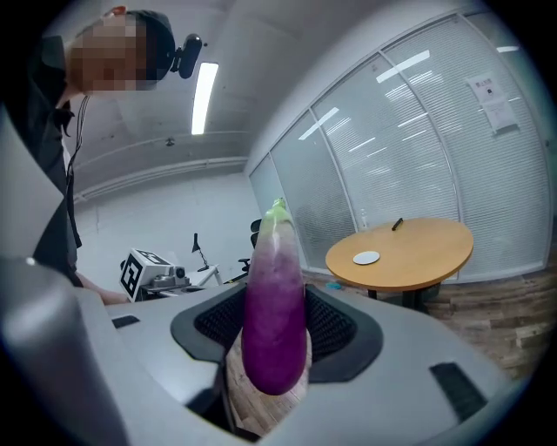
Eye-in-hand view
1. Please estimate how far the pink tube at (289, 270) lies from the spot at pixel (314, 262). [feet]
pink tube not visible
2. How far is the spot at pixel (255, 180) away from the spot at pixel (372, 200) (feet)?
8.4 ft
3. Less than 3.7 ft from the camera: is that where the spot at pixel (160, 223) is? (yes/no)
no
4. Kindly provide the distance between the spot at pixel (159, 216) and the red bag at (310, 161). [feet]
not in this picture
